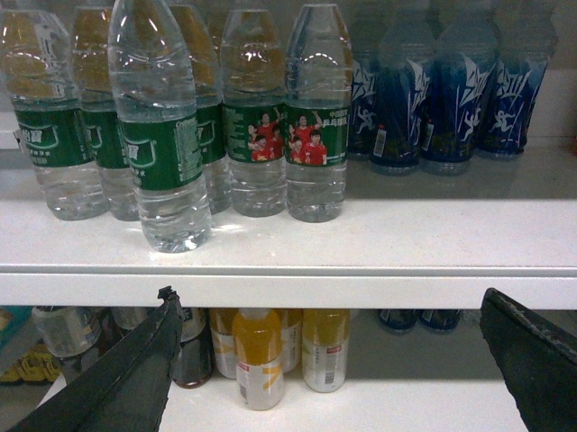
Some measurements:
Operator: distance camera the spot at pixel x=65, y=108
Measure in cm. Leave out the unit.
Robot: 33.5
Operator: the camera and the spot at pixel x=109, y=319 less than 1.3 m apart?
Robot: yes
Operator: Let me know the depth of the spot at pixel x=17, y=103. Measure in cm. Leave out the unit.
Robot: 32.6
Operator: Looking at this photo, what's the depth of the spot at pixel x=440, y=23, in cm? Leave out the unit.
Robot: 43.3
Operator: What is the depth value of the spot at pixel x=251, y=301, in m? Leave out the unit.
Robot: 0.313
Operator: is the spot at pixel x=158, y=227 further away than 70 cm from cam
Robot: no
